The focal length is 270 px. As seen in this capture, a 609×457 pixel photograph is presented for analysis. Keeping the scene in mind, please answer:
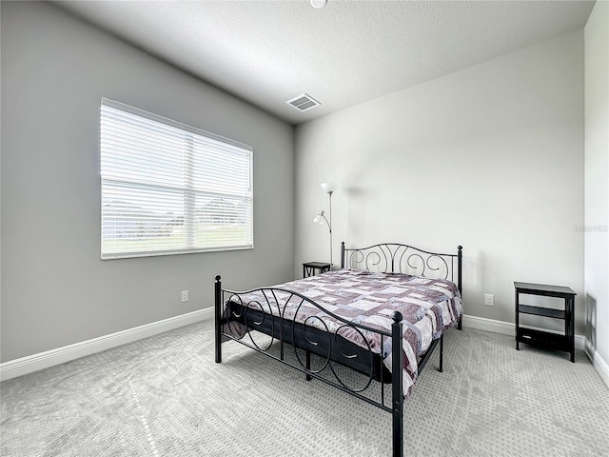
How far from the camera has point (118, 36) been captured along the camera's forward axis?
2539 millimetres

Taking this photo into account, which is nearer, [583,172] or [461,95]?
[583,172]

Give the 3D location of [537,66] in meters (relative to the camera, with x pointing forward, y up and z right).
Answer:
(2.62, 1.60, 2.29)

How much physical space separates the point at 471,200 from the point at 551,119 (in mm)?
985

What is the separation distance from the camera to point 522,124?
8.87ft

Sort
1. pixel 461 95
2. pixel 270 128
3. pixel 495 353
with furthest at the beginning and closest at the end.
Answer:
pixel 270 128 > pixel 461 95 > pixel 495 353

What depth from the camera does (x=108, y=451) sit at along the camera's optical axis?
135cm

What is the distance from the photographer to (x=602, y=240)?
2025mm

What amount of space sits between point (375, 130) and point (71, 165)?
3366 millimetres

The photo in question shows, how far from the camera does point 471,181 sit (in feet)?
9.73

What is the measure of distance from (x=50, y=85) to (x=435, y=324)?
3.52 m

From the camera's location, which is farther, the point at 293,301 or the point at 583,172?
the point at 583,172

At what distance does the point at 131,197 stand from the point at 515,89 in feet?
13.2

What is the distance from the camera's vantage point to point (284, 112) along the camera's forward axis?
4.11m

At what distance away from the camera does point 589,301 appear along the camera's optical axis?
91.0 inches

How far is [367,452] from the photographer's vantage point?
1335 millimetres

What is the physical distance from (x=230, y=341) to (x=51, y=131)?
7.77ft

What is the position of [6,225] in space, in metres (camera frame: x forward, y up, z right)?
(1.96, 0.02, -2.20)

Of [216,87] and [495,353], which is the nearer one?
[495,353]

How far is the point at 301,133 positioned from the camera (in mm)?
4523

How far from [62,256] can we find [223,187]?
1.78 m

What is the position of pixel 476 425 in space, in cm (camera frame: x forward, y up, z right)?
(150, -111, 97)

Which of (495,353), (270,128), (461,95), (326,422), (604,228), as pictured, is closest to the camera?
(326,422)
